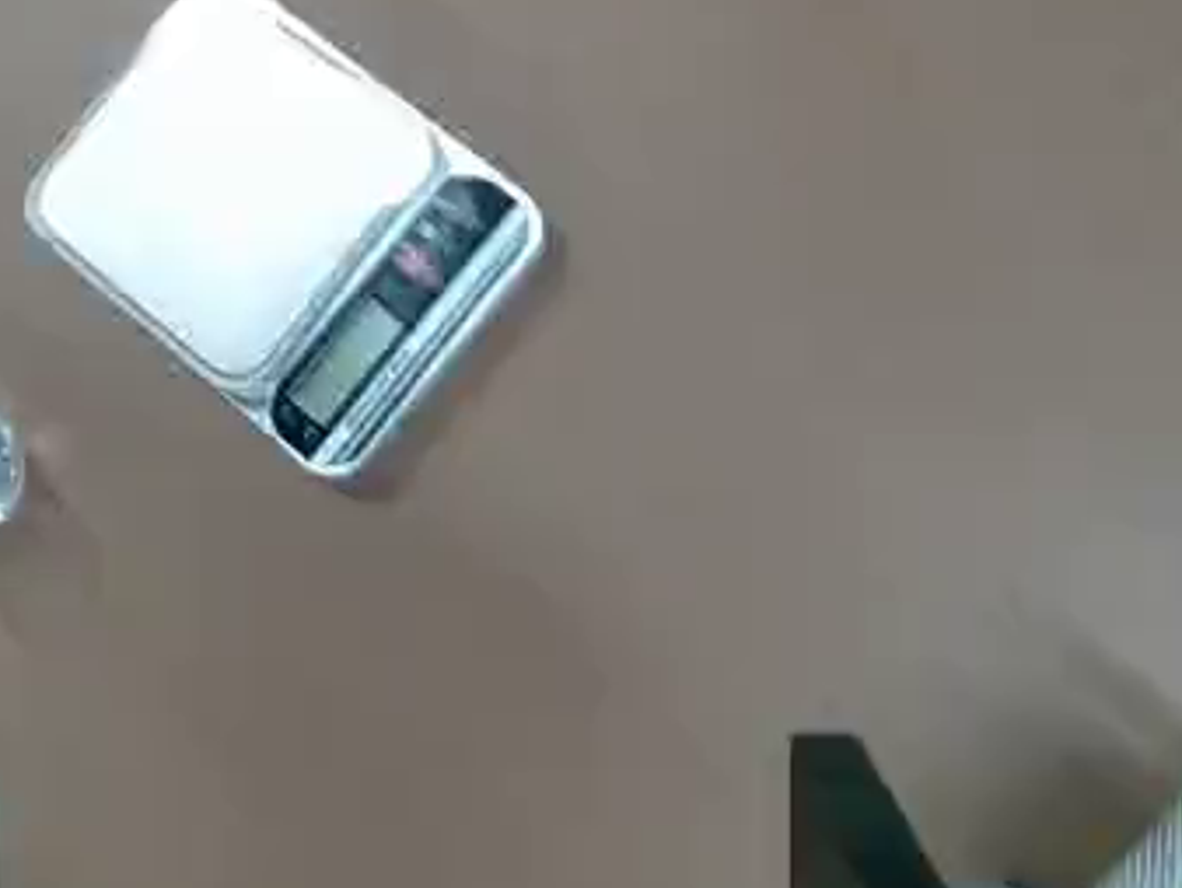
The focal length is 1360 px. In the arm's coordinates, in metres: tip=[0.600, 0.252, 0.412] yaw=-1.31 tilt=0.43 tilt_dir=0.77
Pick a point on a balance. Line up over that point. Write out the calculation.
Balance: at (312, 246)
Where the gripper would land: (683, 657)
Error right in the picture ≈ -0.145 m
Error up in the picture ≈ 0.169 m
Picture right, in the arm's axes = (cos(yaw), sin(yaw)) = (cos(-1.31), sin(-1.31)) = (0.258, -0.966)
Picture up, in the arm's axes = (-sin(yaw), cos(yaw)) = (0.966, 0.258)
Move = error right · picture right + error up · picture up = -0.145 · (0.258, -0.966) + 0.169 · (0.966, 0.258) = (0.126, 0.184) m
Target = tip + move = (0.600, 0.252) + (0.126, 0.184) = (0.726, 0.436) m
Length of the move = √(0.126² + 0.184²) = 0.223 m
Lined up before moving (within 0.02 m)? 0.223 ≥ 0.02, so no
